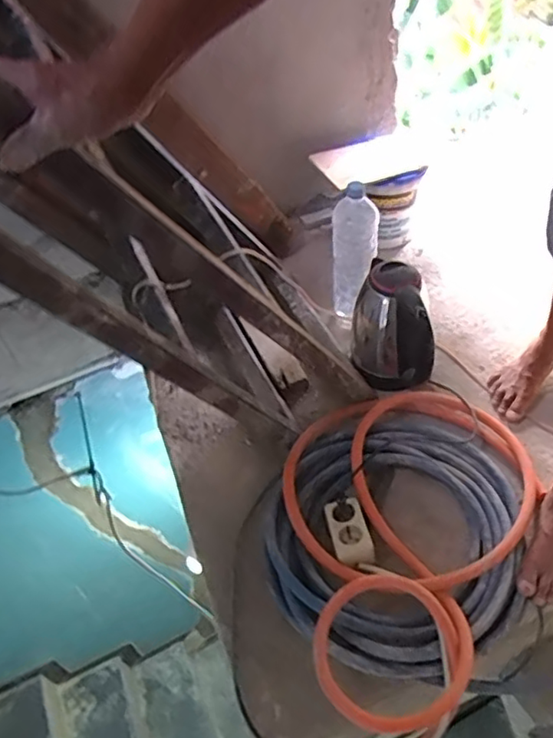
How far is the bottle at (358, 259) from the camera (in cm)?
119.1
